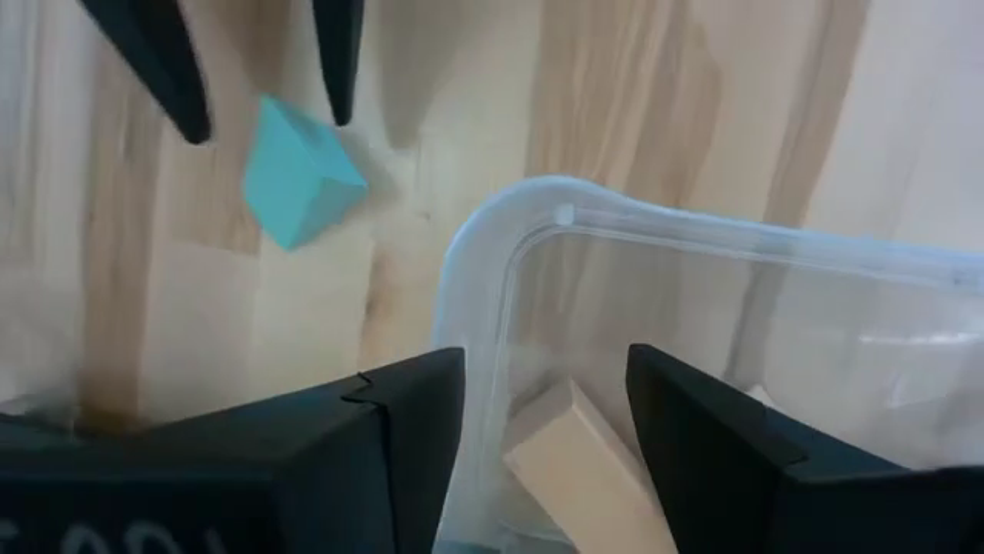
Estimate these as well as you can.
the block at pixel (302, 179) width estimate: 39 mm
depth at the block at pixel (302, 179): 165 mm
